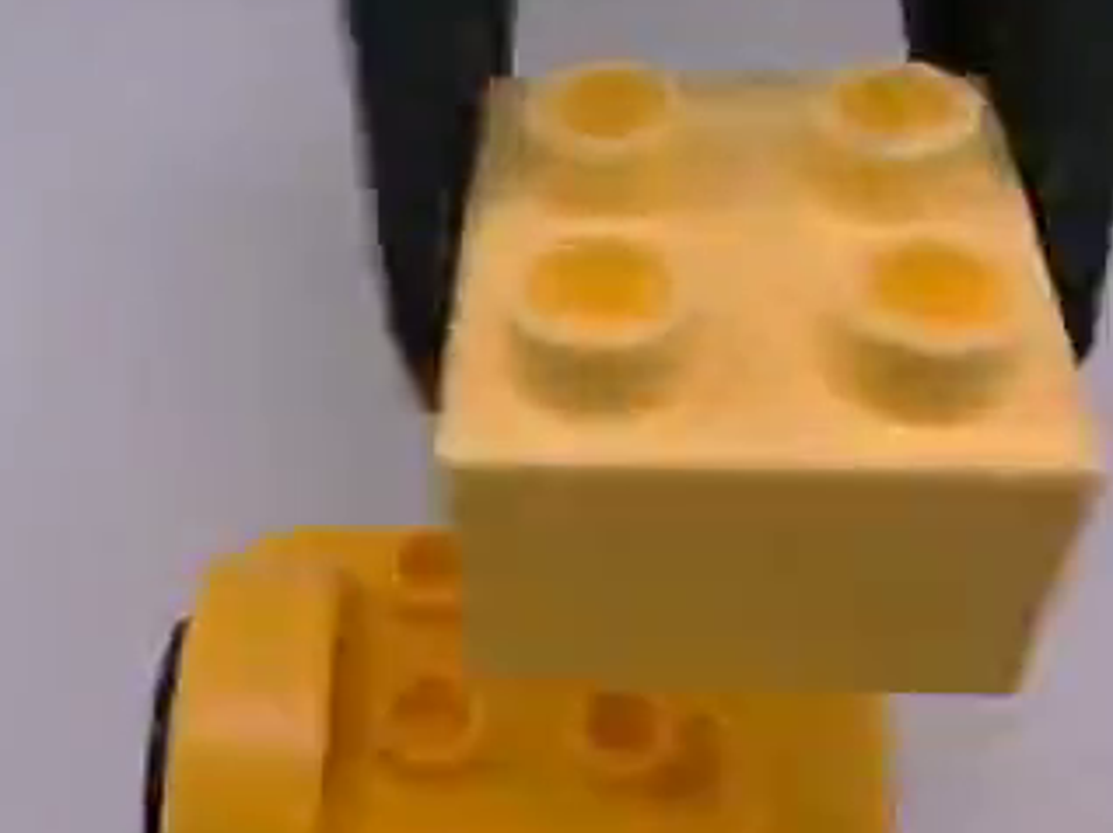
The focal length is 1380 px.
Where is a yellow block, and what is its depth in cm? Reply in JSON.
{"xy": [344, 761], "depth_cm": 11.2}
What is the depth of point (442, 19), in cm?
8.2
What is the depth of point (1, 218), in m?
0.19
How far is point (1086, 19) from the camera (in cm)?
8.1
